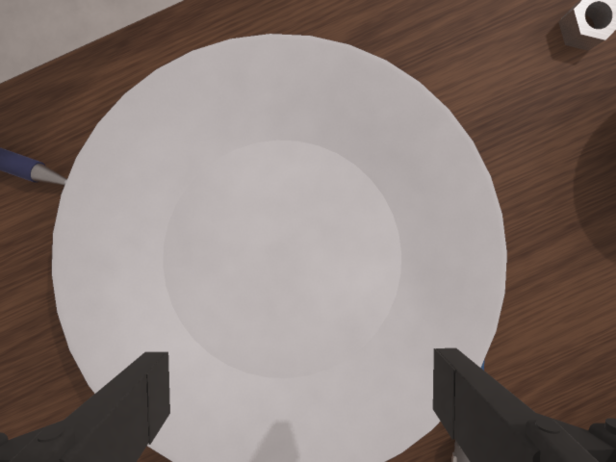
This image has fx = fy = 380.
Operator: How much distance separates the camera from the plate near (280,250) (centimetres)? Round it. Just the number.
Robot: 23
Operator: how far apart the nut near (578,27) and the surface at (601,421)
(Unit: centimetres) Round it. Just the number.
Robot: 24
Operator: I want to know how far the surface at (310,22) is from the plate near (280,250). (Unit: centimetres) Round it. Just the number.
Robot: 14
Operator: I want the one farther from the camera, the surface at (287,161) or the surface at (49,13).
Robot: surface at (49,13)
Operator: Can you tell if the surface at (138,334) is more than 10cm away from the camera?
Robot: Yep.
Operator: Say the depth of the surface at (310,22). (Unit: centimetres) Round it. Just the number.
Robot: 23
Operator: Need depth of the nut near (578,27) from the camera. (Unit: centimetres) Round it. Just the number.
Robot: 22
